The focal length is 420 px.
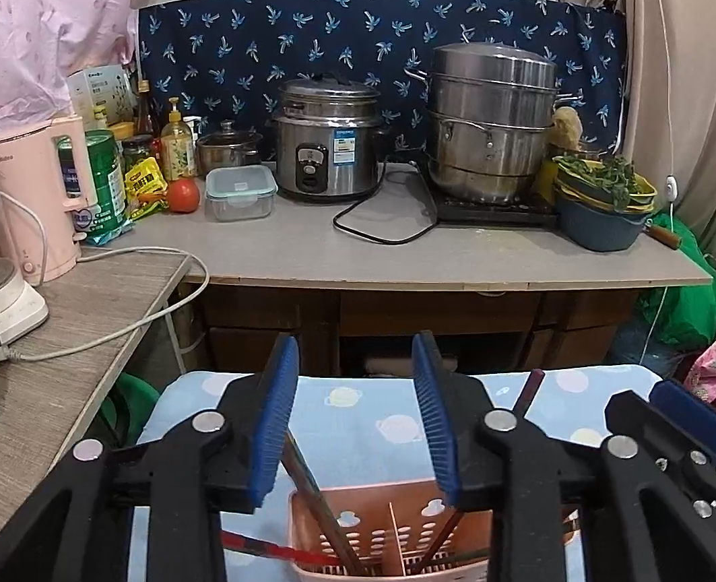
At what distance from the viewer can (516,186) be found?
0.808 m

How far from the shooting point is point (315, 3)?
2.887 feet

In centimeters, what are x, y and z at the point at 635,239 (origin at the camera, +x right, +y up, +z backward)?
(60.2, 9.1, -74.9)

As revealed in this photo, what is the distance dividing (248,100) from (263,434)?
1.155 meters

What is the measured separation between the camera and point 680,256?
2.437ft

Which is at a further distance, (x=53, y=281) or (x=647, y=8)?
(x=647, y=8)

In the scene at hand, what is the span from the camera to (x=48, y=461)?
11.21 inches

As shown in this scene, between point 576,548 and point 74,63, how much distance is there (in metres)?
1.266

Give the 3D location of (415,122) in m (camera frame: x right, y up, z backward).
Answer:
(0.164, 0.470, -1.093)

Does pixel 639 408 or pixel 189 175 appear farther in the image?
pixel 189 175

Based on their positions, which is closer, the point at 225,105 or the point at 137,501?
the point at 137,501

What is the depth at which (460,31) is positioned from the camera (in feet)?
3.002

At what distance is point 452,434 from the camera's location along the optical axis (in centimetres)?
8.3

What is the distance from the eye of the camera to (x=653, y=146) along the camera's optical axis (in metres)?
0.910

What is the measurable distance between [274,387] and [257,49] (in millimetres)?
1116

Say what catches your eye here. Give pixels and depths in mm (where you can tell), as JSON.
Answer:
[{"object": "pink perforated utensil basket", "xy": [393, 573]}, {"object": "steel steamer pot", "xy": [494, 120], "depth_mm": 711}, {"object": "pink kettle", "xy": [44, 195], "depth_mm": 486}, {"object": "grey counter", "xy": [419, 256], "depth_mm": 716}, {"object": "rice cooker", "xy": [328, 147], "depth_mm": 820}, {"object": "blue dotted cloth", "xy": [366, 430], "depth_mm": 441}]

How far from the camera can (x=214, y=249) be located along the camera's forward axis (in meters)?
0.711

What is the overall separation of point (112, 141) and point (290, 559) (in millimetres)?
745
